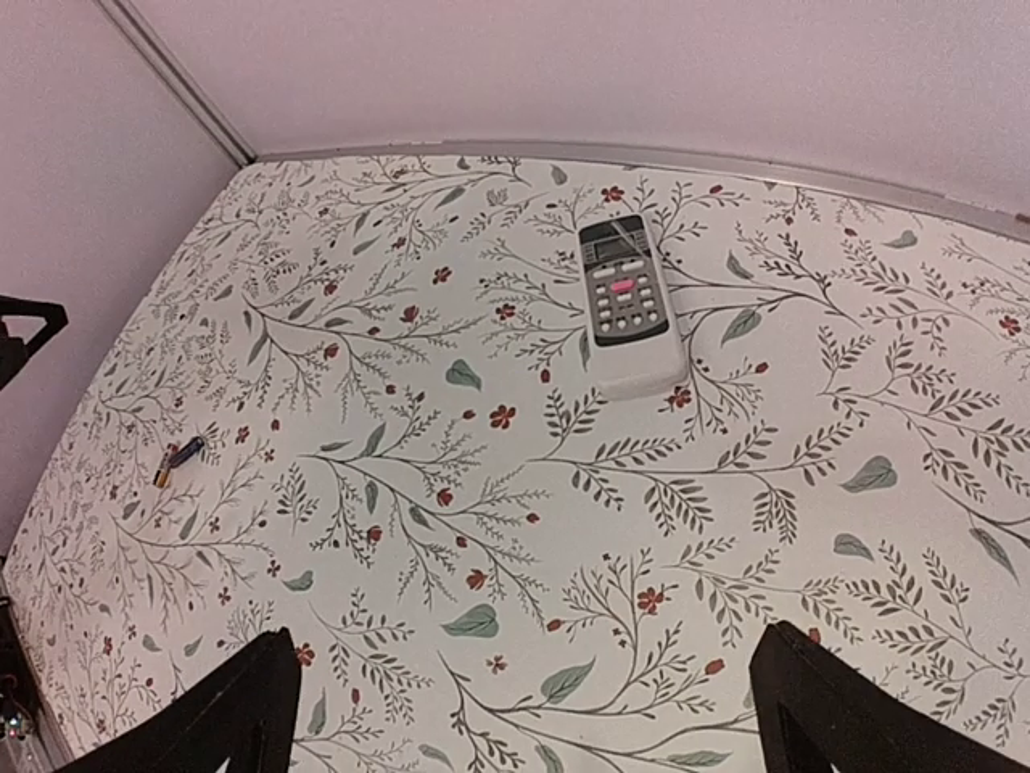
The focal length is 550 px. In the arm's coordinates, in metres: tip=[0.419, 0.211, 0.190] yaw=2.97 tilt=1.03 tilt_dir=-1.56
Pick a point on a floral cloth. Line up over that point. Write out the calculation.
Floral cloth: at (523, 572)
Spot straight below the gripper: (632, 681)
Offset right in the picture ≈ -0.054 m
Offset up in the picture ≈ 0.064 m
Picture right, in the arm's axes = (cos(yaw), sin(yaw)) = (cos(2.97), sin(2.97)) = (-0.985, 0.171)
Picture up, in the arm's axes = (-sin(yaw), cos(yaw)) = (-0.171, -0.985)
Move = offset right * picture right + offset up * picture up = -0.054 * (-0.985, 0.171) + 0.064 * (-0.171, -0.985) = (0.042, -0.072) m
Target = tip + move = (0.419, 0.211) + (0.042, -0.072) = (0.461, 0.139) m
Distance to move = sqrt(0.042^2 + (-0.072)^2) = 0.083 m
Lined up already (within 0.02 m)? 0.083 >= 0.02, so no
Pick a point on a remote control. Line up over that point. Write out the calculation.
Remote control: at (638, 358)
Spot straight below the gripper: (632, 681)
Offset right in the picture ≈ 0.023 m
Offset up in the picture ≈ 0.171 m
Picture right, in the arm's axes = (cos(yaw), sin(yaw)) = (cos(2.97), sin(2.97)) = (-0.985, 0.171)
Picture up, in the arm's axes = (-sin(yaw), cos(yaw)) = (-0.171, -0.985)
Move = offset right * picture right + offset up * picture up = 0.023 * (-0.985, 0.171) + 0.171 * (-0.171, -0.985) = (-0.052, -0.165) m
Target = tip + move = (0.419, 0.211) + (-0.052, -0.165) = (0.367, 0.046) m
Distance to move = sqrt((-0.052)^2 + (-0.165)^2) = 0.173 m
Lined up already (within 0.02 m)? 0.173 >= 0.02, so no
